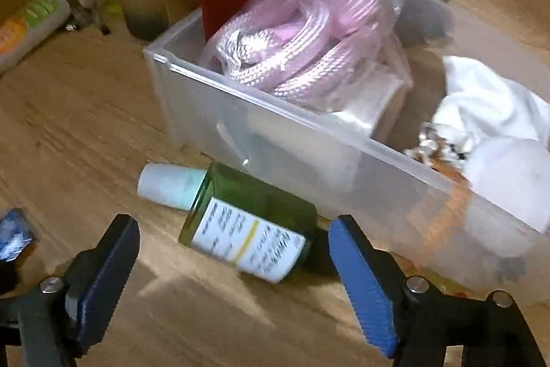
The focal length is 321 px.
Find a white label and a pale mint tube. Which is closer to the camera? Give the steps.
White label: pixel (253, 232), depth ~ 12.0 cm
Pale mint tube: pixel (170, 183), depth ~ 16.9 cm
Depths: 12.0 < 16.9
Closer to the camera: white label
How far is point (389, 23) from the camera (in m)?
0.15
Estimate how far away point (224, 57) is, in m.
0.14
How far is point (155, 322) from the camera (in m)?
0.14
